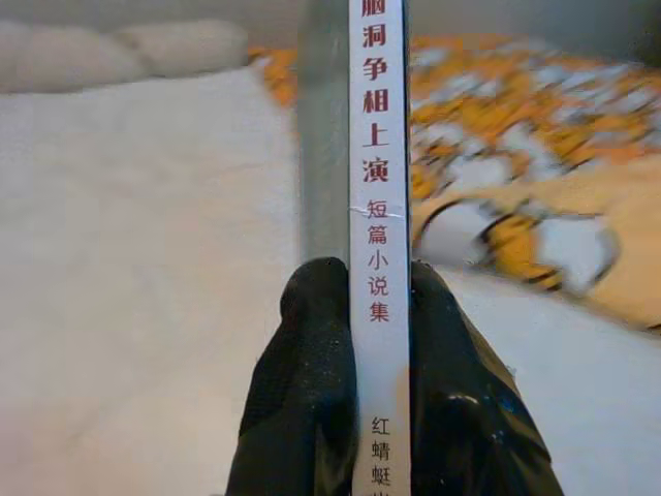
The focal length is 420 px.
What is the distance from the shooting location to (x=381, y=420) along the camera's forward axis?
6.8 cm

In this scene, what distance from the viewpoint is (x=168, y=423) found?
1.063 ft

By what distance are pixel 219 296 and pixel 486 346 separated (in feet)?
1.261

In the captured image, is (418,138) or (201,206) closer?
(201,206)

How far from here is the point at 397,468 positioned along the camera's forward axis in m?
0.067

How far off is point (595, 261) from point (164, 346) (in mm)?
423

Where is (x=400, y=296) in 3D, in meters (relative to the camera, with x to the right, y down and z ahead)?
(0.011, 0.008, 0.069)

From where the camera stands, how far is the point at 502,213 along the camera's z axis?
43.8 centimetres

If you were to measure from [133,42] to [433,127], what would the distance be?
718 mm

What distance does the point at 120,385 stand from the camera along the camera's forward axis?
0.348 metres

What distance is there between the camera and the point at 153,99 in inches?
33.90

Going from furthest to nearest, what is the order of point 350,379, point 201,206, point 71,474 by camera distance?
1. point 201,206
2. point 71,474
3. point 350,379

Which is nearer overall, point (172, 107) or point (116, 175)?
point (116, 175)

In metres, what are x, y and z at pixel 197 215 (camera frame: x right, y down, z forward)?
(-0.175, -0.042, 0.537)

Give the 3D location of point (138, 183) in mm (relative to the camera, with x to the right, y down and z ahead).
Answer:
(-281, -93, 600)

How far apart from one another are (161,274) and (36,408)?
164 mm

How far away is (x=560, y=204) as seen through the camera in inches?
18.79

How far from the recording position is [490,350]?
0.229ft

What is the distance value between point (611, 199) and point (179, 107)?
752 mm

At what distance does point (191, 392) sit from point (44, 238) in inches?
12.11

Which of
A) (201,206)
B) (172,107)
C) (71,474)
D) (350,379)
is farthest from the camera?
(172,107)

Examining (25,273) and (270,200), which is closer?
(25,273)

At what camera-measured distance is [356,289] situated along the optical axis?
0.234ft
